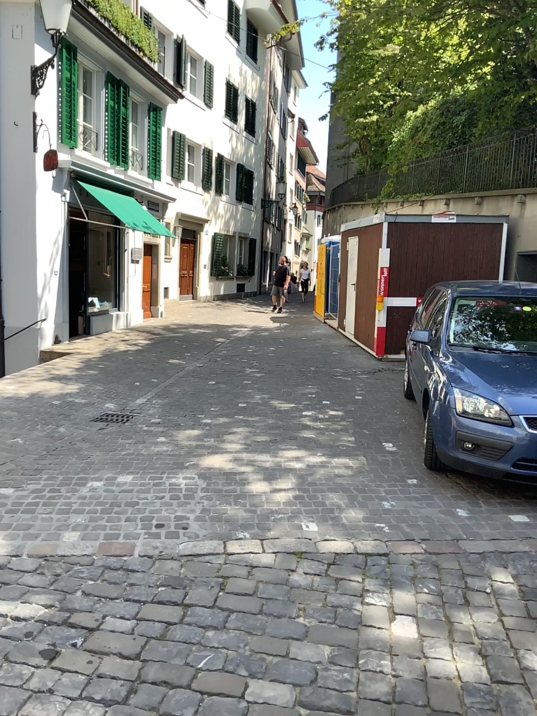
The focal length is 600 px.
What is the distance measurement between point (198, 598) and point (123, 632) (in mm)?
404

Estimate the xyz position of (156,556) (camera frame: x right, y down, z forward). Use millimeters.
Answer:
(-612, 1086, 3221)

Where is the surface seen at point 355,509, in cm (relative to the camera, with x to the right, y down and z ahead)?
(57, 101, 394)

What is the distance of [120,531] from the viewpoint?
11.4ft

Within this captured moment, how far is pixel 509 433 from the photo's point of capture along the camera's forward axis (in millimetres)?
3914

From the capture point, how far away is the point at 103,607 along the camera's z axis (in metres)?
2.72

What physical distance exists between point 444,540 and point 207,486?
163cm

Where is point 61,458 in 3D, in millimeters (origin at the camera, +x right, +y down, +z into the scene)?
(-1605, 793, 4590)

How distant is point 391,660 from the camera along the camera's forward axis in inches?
95.7

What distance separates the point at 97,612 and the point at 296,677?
957 millimetres

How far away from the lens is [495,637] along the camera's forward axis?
260cm

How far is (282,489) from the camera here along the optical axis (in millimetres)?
4203

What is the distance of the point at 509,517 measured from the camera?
12.7 ft

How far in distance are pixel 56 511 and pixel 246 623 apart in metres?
1.64

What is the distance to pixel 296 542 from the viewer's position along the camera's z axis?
136 inches

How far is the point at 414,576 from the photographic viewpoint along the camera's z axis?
3.12m
